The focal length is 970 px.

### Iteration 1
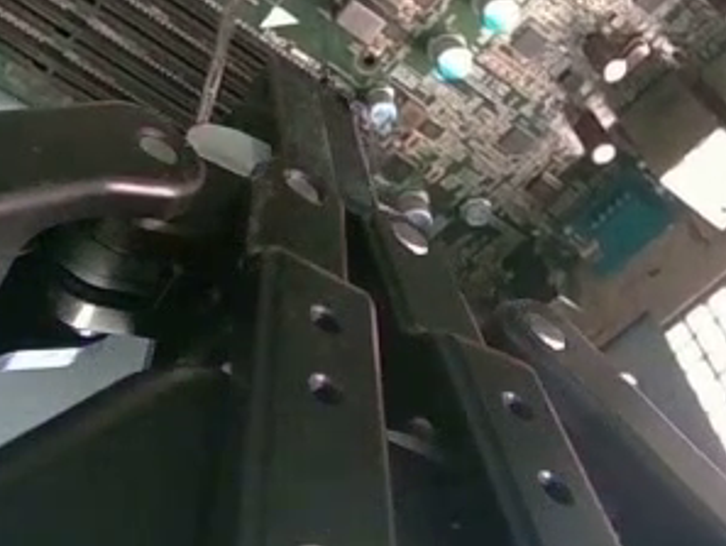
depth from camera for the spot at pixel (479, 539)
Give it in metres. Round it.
I'd estimate 0.08 meters.
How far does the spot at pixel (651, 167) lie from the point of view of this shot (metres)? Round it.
0.23 meters, roughly.

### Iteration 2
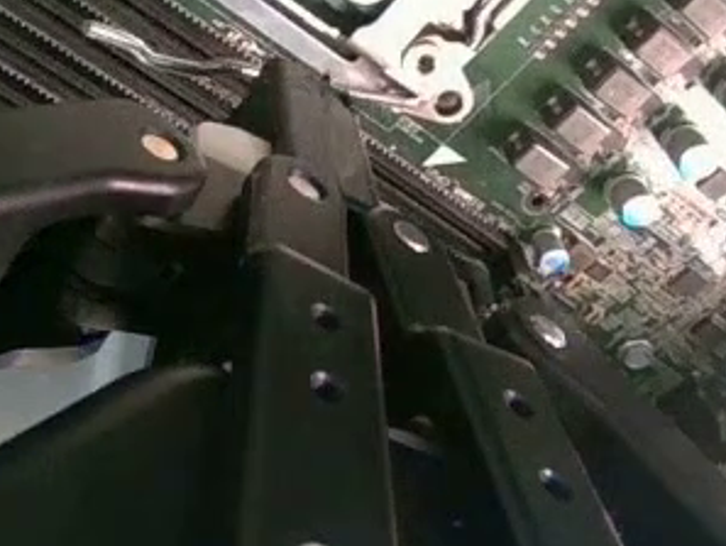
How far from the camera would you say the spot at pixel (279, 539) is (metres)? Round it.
Somewhere near 0.07 meters.
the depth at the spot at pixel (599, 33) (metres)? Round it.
Around 0.19 meters.
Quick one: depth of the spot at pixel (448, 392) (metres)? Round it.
Roughly 0.10 meters from the viewpoint.
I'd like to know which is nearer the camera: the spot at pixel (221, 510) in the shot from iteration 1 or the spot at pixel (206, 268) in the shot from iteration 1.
The spot at pixel (221, 510) in the shot from iteration 1 is closest.
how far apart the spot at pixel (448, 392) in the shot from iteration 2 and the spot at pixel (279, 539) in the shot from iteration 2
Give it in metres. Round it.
approx 0.03 meters
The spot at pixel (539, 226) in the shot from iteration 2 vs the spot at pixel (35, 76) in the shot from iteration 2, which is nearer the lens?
I'd say the spot at pixel (35, 76) in the shot from iteration 2.
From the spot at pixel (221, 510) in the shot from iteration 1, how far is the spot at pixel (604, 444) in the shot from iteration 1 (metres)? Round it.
Estimated: 0.05 meters.
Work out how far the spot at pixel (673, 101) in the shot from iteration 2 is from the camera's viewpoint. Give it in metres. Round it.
It's roughly 0.20 meters from the lens.
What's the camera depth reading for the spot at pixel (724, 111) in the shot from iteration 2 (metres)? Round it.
Somewhere near 0.20 meters.
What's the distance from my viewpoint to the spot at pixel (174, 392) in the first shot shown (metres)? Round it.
About 0.08 meters.
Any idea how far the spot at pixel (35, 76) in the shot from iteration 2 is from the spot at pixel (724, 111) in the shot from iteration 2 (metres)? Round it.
I get 0.14 meters.
